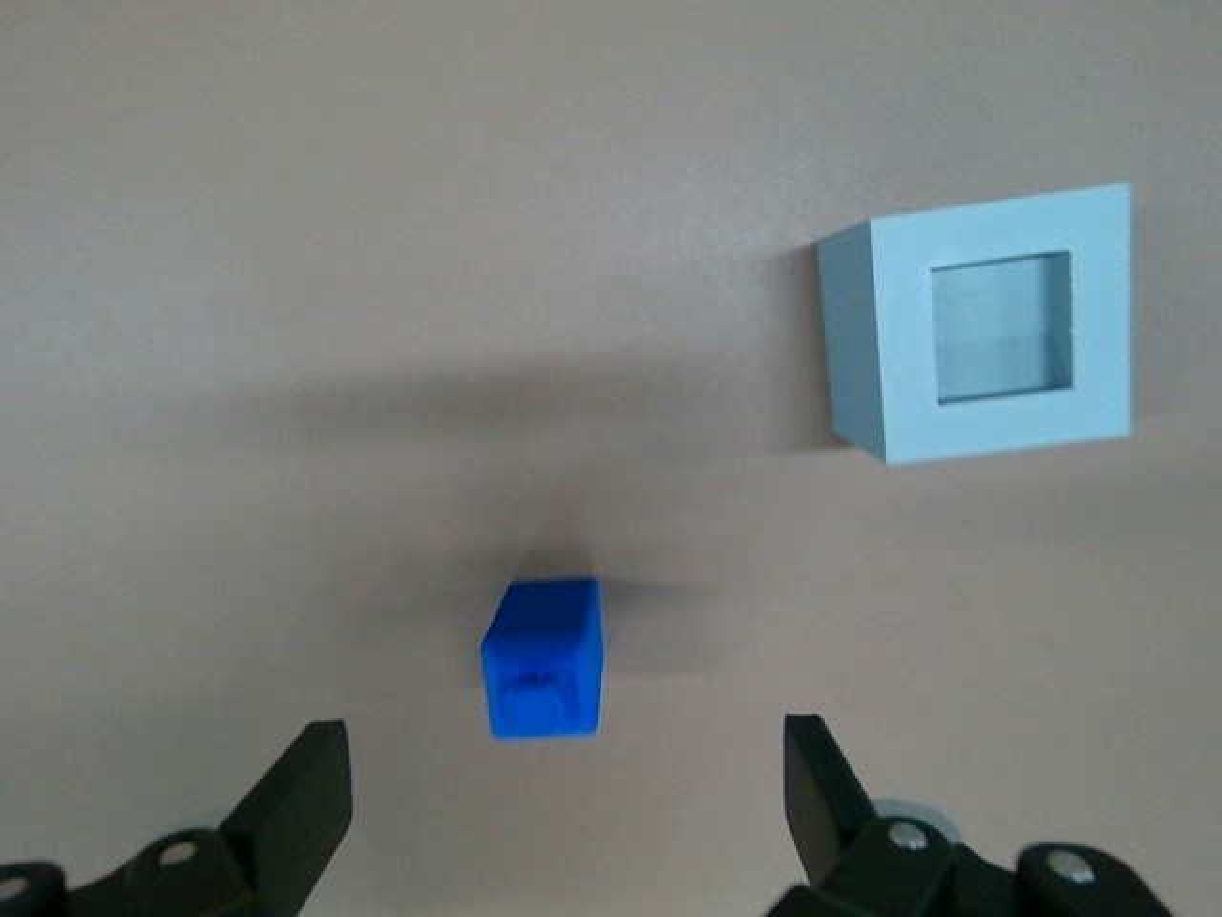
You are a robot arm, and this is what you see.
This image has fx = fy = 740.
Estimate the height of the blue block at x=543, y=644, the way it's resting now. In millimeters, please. 81
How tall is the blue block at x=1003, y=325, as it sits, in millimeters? 81
